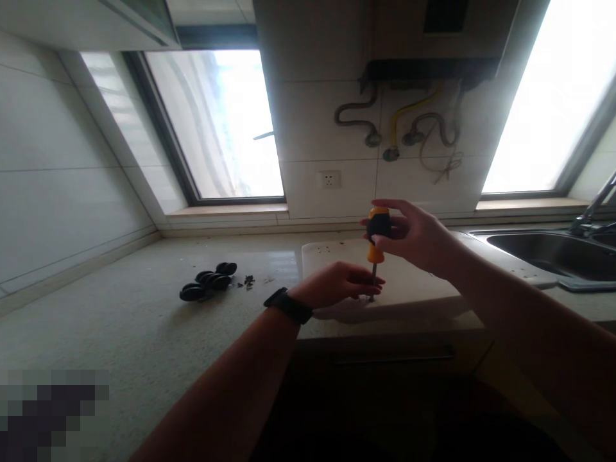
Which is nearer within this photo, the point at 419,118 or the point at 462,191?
the point at 419,118

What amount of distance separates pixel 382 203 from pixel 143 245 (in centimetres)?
100.0

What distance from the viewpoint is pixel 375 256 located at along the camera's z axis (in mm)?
282

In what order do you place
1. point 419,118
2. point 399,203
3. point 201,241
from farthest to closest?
point 201,241, point 419,118, point 399,203

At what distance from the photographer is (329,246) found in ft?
1.763

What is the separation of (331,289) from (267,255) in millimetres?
488

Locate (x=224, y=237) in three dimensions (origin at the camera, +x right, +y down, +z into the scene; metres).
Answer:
(-0.360, 0.037, 0.932)

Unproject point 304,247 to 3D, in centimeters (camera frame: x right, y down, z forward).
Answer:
(-0.6, 5.9, 54.8)

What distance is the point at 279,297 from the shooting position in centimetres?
27.8

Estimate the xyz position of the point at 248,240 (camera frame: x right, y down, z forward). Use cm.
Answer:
(-24.3, 5.3, 88.2)

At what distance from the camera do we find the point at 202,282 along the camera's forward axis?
527mm

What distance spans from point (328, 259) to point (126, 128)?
100.3 cm

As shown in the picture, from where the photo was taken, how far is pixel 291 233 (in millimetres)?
893

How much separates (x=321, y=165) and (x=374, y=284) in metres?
0.623

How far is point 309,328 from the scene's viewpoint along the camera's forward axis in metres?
0.393

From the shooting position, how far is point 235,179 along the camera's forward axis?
61.37 inches

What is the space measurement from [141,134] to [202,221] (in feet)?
1.635

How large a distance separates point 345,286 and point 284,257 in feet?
1.430

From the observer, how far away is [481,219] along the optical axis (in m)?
0.830

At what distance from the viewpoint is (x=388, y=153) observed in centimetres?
69.3

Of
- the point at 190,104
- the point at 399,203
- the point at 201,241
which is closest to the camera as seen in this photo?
the point at 399,203

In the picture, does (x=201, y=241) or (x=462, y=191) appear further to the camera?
(x=201, y=241)

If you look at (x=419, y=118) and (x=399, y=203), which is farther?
(x=419, y=118)
